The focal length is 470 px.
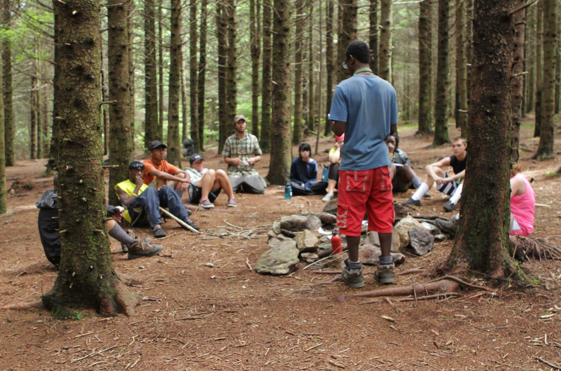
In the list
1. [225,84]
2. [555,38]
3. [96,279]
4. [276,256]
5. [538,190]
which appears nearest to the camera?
[96,279]

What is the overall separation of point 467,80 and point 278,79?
11.9 meters

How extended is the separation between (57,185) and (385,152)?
2.78 meters

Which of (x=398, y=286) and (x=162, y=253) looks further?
(x=162, y=253)

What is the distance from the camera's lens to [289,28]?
10164 mm

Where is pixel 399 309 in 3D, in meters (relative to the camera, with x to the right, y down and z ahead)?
(0.94, 0.97, 3.70)

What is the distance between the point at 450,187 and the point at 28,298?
6.47m

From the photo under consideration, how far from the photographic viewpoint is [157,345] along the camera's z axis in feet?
10.8

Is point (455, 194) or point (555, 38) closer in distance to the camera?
point (455, 194)

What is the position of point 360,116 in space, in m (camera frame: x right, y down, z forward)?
(0.70, -0.60, 4.09)

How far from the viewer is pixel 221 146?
18.8 meters

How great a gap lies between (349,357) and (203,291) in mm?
1777

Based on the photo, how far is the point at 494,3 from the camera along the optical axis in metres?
3.77

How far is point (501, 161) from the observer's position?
3.84 metres

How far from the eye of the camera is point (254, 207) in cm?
852

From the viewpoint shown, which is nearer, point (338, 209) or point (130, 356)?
point (130, 356)

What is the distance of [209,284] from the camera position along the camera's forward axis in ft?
15.2

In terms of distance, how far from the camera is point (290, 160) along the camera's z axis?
11234 millimetres

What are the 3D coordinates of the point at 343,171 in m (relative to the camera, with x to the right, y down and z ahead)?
(0.56, -0.13, 4.20)

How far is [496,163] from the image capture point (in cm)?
383

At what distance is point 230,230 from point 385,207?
3.14 m

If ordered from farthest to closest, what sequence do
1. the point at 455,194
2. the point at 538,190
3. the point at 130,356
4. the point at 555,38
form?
the point at 555,38 > the point at 538,190 > the point at 455,194 > the point at 130,356

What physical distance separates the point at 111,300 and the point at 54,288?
0.46 m
